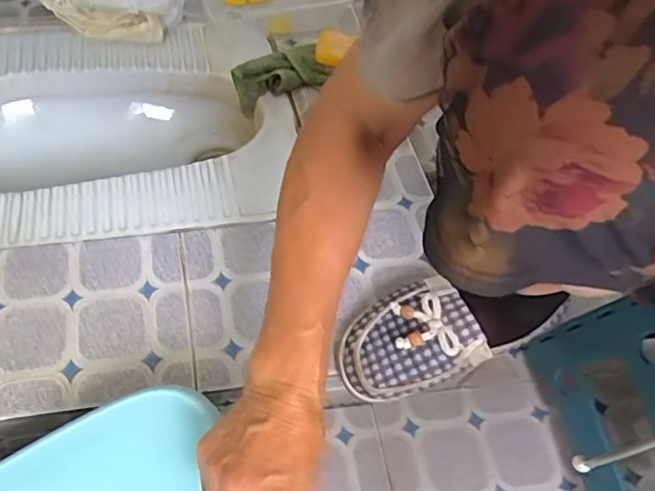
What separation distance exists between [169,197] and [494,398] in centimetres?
44.3

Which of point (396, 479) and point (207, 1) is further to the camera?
point (207, 1)

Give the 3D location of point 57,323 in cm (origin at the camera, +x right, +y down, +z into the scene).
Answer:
(-26.2, 7.6, 49.8)

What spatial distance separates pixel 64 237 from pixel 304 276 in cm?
32.0

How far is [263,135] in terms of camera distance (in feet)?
2.271

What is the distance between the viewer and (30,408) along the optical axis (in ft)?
1.484

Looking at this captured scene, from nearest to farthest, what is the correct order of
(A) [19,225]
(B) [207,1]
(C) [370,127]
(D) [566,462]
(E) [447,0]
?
(E) [447,0] → (C) [370,127] → (A) [19,225] → (D) [566,462] → (B) [207,1]

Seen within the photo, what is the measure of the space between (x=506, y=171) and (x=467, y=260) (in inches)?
2.21

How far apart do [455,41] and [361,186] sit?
210 millimetres

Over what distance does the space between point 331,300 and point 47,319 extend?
0.292m

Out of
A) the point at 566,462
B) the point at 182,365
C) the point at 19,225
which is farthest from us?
the point at 566,462

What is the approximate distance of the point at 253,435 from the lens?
0.366 meters

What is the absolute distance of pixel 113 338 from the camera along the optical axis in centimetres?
50.2

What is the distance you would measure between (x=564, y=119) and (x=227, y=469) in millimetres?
291

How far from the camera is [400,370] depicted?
1.656 feet

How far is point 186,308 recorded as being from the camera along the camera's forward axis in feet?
1.738

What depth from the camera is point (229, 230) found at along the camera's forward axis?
1.944 ft

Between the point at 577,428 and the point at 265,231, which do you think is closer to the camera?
the point at 265,231

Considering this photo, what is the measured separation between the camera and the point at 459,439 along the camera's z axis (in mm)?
634

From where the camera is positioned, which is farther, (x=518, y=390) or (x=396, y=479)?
(x=518, y=390)

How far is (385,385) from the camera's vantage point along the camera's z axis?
0.502 m

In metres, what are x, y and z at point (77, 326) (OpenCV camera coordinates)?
(-0.243, 0.079, 0.501)

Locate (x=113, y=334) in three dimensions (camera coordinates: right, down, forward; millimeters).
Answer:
(-207, 87, 503)
